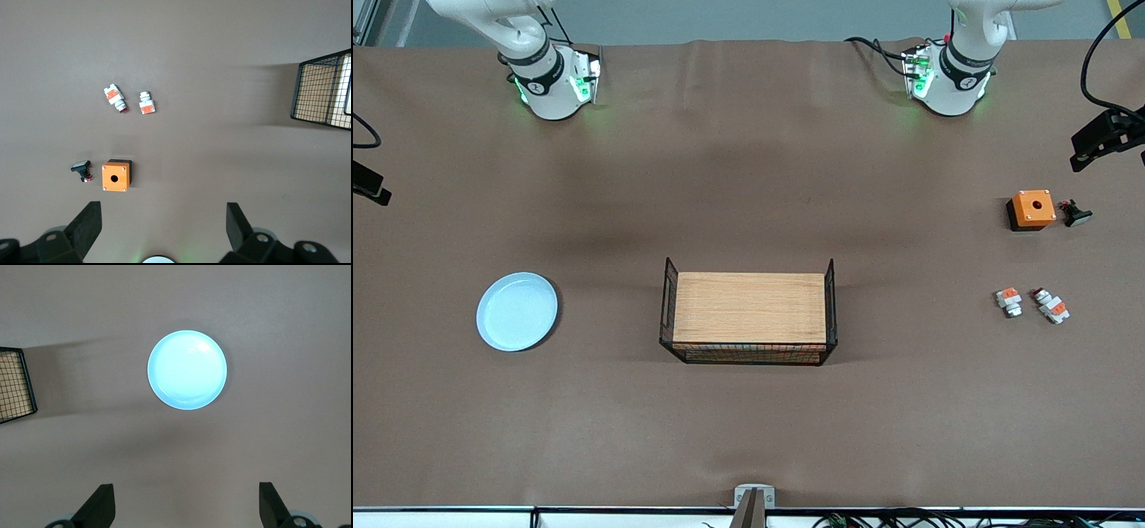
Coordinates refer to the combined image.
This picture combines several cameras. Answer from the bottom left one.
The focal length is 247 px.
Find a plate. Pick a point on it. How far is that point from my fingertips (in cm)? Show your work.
Where the fingertips would meet: at (186, 487), depth ~ 16.4 cm
Plate: at (188, 370), depth ~ 59.0 cm
Ahead = object depth - fingertip depth = 59.0 - 16.4 = 42.6 cm
Right of the fingertips ~ -2.6 cm
Down from the fingertips ~ -12.5 cm
Total distance = sqrt(ahead**2 + right**2 + down**2) = sqrt(42.6**2 + (-2.6)**2 + (-12.5)**2) = 44.5 cm
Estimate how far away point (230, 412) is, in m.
0.60
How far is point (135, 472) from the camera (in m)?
0.64
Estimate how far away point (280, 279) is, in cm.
54.7
